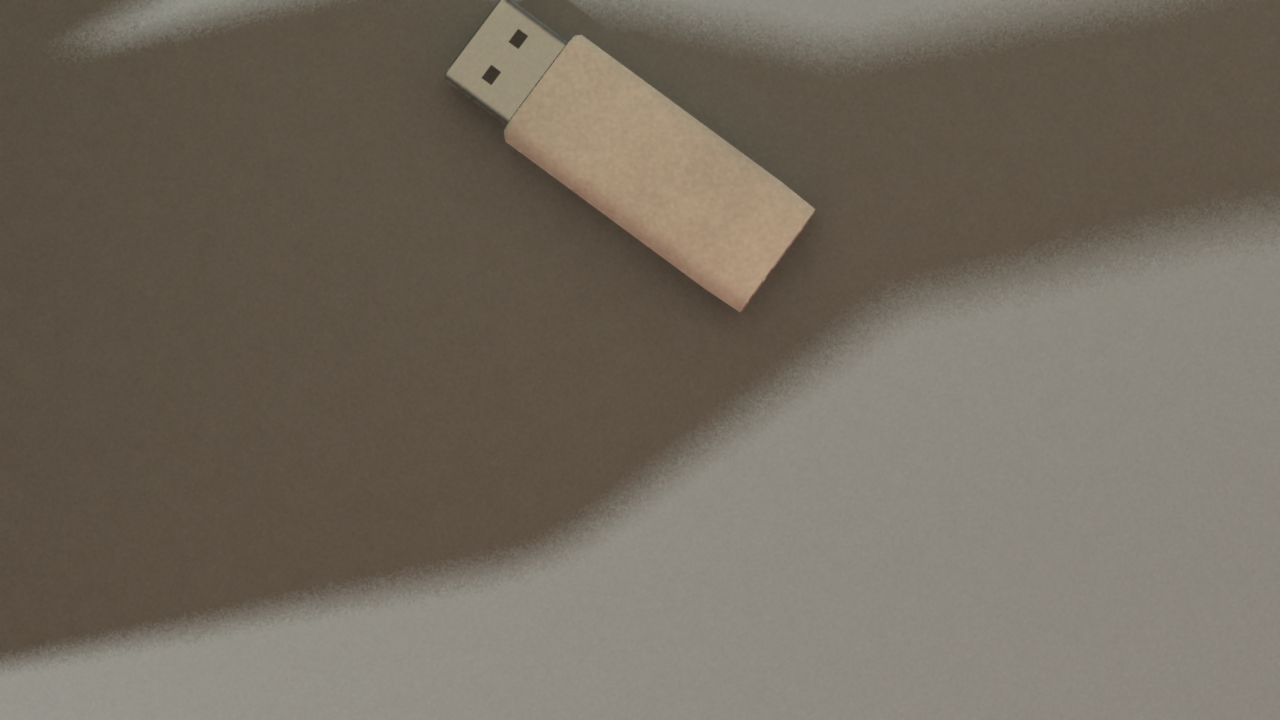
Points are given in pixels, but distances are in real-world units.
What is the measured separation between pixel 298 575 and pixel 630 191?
2.81 inches

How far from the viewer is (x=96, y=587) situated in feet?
1.662

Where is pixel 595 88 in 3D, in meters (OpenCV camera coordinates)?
(-0.006, -0.038, 0.501)

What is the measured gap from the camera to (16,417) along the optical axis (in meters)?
0.508

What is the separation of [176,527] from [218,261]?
0.124ft

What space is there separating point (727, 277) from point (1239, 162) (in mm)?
75

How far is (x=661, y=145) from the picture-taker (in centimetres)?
50.1

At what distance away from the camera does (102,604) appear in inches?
19.93

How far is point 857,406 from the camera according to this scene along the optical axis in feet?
1.668

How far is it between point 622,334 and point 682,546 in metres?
0.031

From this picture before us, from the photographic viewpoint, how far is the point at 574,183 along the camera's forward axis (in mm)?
502

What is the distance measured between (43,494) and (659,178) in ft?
0.319

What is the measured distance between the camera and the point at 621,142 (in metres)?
0.501

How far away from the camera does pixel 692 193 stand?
500 mm

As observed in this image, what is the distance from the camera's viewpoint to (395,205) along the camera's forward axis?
51.0 cm

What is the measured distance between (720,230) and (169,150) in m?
0.079

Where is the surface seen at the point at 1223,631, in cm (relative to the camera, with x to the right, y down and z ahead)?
(8.2, 3.8, 50.6)

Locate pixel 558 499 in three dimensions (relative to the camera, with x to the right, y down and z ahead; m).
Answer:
(-0.011, 0.020, 0.507)
